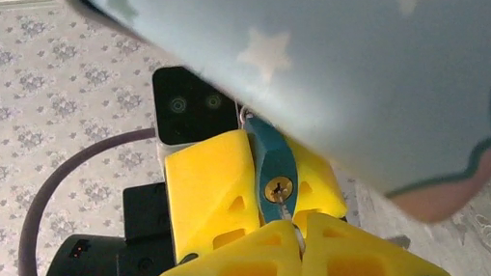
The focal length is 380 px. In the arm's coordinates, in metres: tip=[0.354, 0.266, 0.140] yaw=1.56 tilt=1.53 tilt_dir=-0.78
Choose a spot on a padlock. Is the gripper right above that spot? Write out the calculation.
Padlock: pixel (274, 156)
Where the gripper would land: right of the image
Gap right in the image ≈ -0.020 m
Gap up in the image ≈ -0.002 m
Image right, in the arm's axes = (cos(yaw), sin(yaw)) = (cos(1.56), sin(1.56)) = (0.011, 1.000)
Image up, in the arm's axes = (-sin(yaw), cos(yaw)) = (-1.000, 0.011)
Move = gap right × image right + gap up × image up = -0.020 × (0.011, 1.000) + (-0.002) × (-1.000, 0.011) = (0.002, -0.020) m
Target = tip + move = (0.354, 0.266) + (0.002, -0.020) = (0.356, 0.246) m
Length of the move = √(0.002² + (-0.020)²) = 0.02010 m
Lined up (within 0.02 m)? 0.02010 ≥ 0.02, so no
